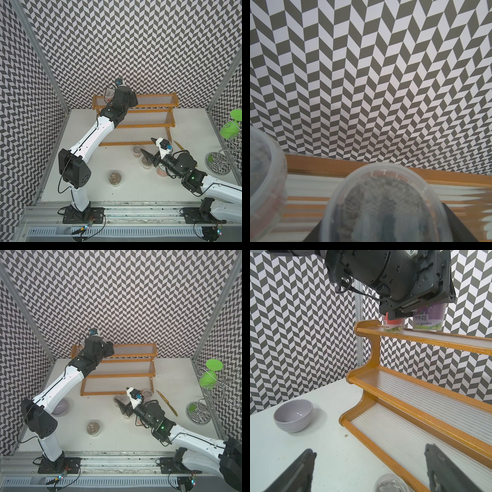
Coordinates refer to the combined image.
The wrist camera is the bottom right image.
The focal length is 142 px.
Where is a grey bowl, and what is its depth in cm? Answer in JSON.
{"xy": [292, 414], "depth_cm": 50.7}
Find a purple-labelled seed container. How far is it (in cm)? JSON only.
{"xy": [428, 318], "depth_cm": 24.4}
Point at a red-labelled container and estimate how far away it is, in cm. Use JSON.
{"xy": [393, 325], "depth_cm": 32.2}
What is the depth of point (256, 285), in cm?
50.5
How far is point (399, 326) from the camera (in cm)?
32.0
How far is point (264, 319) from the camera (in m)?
0.55
